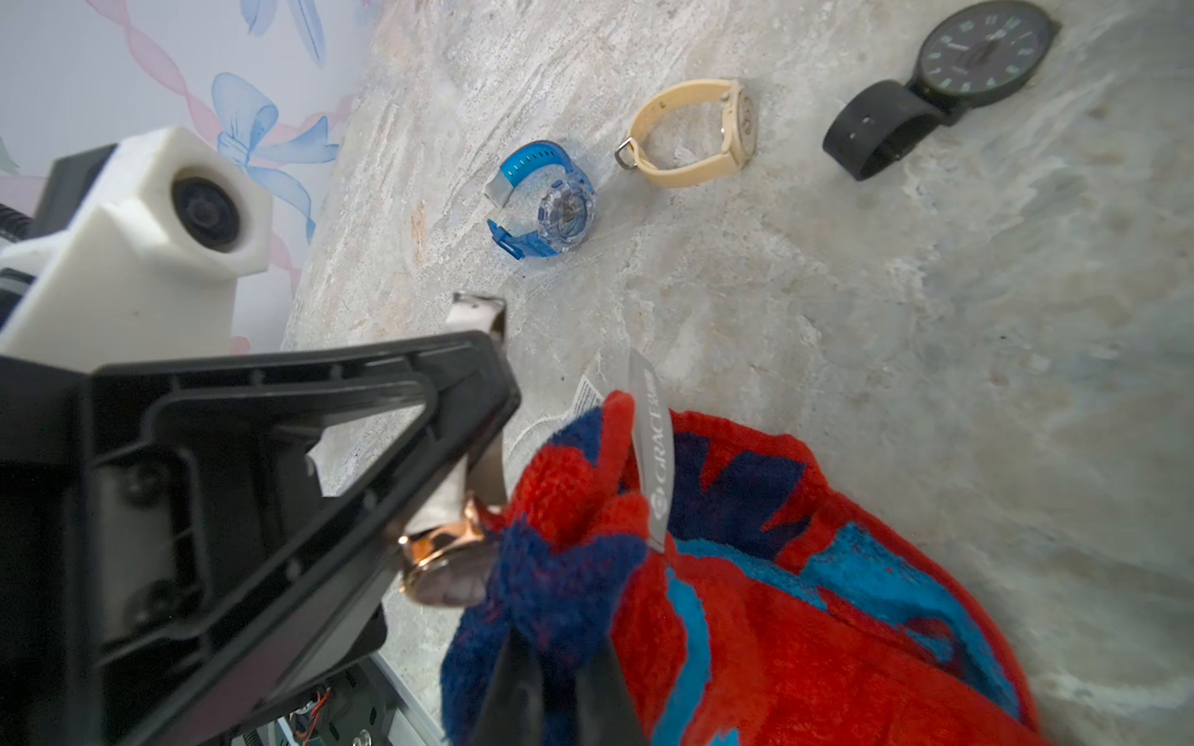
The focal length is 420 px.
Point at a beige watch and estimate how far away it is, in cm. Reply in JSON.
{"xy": [698, 91], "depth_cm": 22.9}
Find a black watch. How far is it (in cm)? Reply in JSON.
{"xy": [984, 50], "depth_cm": 16.6}
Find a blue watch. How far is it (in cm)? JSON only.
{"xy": [566, 208], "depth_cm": 25.2}
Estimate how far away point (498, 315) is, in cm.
9.1
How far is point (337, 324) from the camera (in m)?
0.429
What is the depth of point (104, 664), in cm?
6.2
